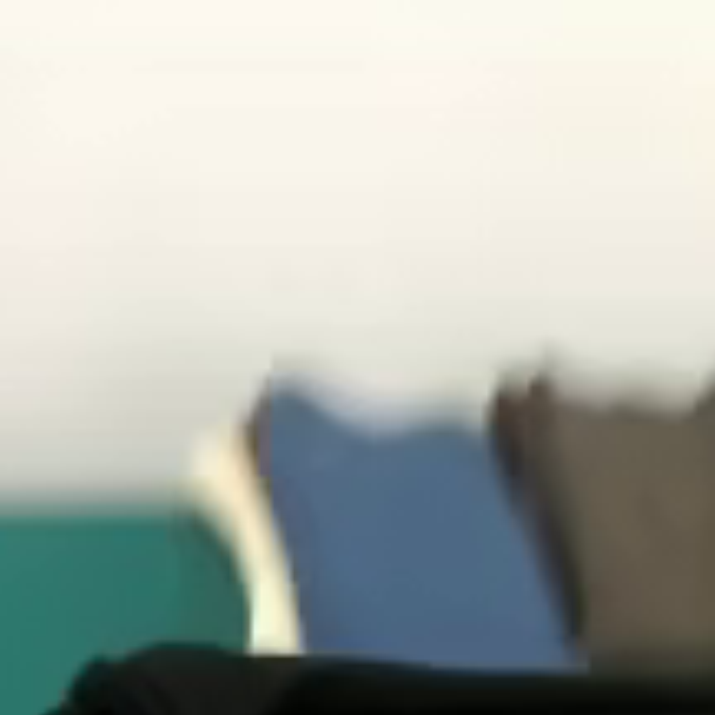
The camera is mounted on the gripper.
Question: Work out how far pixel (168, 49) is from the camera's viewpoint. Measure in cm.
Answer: 66.4 cm

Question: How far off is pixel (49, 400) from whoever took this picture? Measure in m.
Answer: 0.740 m

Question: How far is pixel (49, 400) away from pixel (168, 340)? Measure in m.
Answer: 0.064 m

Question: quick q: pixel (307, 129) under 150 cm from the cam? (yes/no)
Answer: Yes

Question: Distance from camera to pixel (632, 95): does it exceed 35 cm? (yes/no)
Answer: Yes

